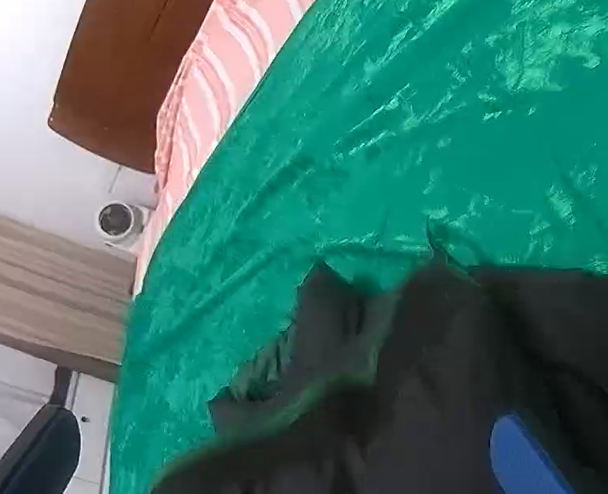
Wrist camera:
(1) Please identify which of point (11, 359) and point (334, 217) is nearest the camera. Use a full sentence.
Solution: Weighing point (11, 359) against point (334, 217) for camera distance, the nearer is point (334, 217).
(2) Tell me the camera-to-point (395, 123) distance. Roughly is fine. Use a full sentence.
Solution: Point (395, 123) appears at a camera distance of 464mm.
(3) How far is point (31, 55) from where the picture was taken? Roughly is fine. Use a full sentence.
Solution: Point (31, 55) appears at a camera distance of 1742mm.
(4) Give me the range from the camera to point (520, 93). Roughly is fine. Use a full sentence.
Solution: The estimated depth of point (520, 93) from the camera is 321mm.
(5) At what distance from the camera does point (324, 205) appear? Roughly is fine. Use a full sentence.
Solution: In camera coordinates, point (324, 205) has a depth of 536mm.
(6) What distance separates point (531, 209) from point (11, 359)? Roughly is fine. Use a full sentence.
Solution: A string stretched from point (531, 209) to point (11, 359) would measure 3086mm.
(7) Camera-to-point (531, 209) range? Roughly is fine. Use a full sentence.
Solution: Measured from the camera, point (531, 209) is 283mm away.
